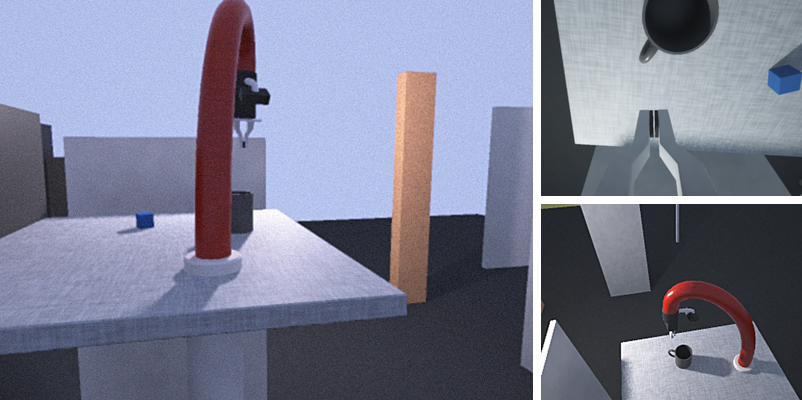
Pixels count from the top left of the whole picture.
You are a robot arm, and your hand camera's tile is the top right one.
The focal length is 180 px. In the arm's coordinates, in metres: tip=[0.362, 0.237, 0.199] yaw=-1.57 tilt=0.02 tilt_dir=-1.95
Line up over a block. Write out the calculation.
Block: pixel (784, 79)
Where the gripper would land: (650, 57)
Offset right in the image ≈ 0.216 m
Offset up in the image ≈ -0.062 m
Image right, in the arm's axes = (cos(yaw), sin(yaw)) = (cos(-1.57), sin(-1.57)) = (0.001, -1.000)
Image up, in the arm's axes = (-sin(yaw), cos(yaw)) = (1.000, 0.001)
Move = offset right × image right + offset up × image up = 0.216 × (0.001, -1.000) + (-0.062) × (1.000, 0.001) = (-0.062, -0.216) m
New position = tip + move = (0.362, 0.237) + (-0.062, -0.216) = (0.300, 0.021) m
Length of the move = √((-0.062)² + (-0.216)²) = 0.225 m
Lined up before moving (within 0.02 m)? 0.225 ≥ 0.02, so no
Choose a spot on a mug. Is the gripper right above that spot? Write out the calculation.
Mug: pixel (678, 14)
Where the gripper would land: (650, 57)
Offset right in the image ≈ 0.043 m
Offset up in the image ≈ 0.035 m
Image right, in the arm's axes = (cos(yaw), sin(yaw)) = (cos(-1.57), sin(-1.57)) = (0.001, -1.000)
Image up, in the arm's axes = (-sin(yaw), cos(yaw)) = (1.000, 0.001)
Move = offset right × image right + offset up × image up = 0.043 × (0.001, -1.000) + 0.035 × (1.000, 0.001) = (0.035, -0.043) m
New position = tip + move = (0.362, 0.237) + (0.035, -0.043) = (0.397, 0.194) m
Length of the move = √(0.035² + (-0.043)²) = 0.055 m
Lined up (within 0.02 m)? 0.055 ≥ 0.02, so no
